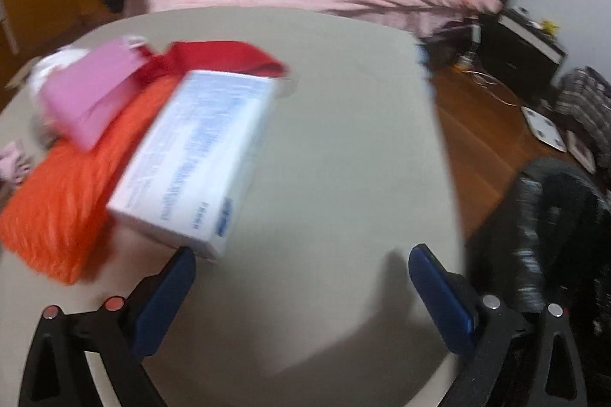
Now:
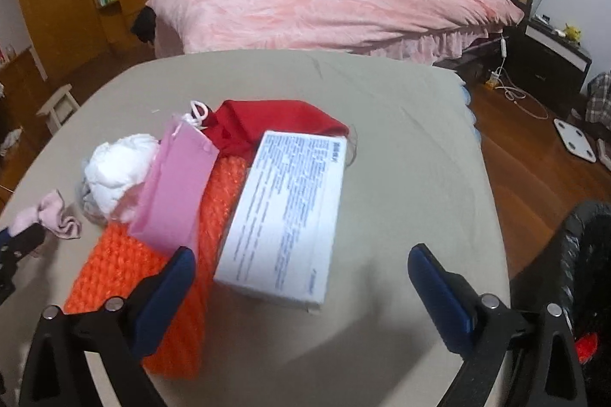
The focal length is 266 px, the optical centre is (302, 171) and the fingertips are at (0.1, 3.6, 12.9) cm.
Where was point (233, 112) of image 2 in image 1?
[178, 52]
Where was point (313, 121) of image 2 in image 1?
[253, 61]
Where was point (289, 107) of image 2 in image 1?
[231, 48]
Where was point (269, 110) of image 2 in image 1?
[212, 50]
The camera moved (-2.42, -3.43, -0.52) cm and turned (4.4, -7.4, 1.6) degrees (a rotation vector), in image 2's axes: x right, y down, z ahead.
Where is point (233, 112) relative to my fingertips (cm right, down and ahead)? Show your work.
Match in image 1: (178, 52)
Lens distortion: too large to triangulate
Depth by eye ≈ 22.2 cm
Right of the camera ≈ -6.0 cm
Down from the camera ≈ -5.2 cm
From the fingertips = (right, down, depth) − fingertips = (-6.0, -5.2, 22.2) − (0.1, 3.6, 12.9) = (-6.1, -8.8, 9.3) cm
If I closed now, would that point be between the fingertips? no
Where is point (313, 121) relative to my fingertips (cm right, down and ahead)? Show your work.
Match in image 1: (253, 61)
Lens distortion: too large to triangulate
Depth by eye ≈ 21.7 cm
Right of the camera = (x − centre x) × depth ÷ focal length = (313 − 302) × 21.7 ÷ 266 = 0.9 cm
Down from the camera = (y − centre y) × depth ÷ focal length = (121 − 171) × 21.7 ÷ 266 = -4.1 cm
From the fingertips = (right, down, depth) − fingertips = (0.9, -4.1, 21.7) − (0.1, 3.6, 12.9) = (0.8, -7.7, 8.8) cm
If I closed now, would that point be between the fingertips? no
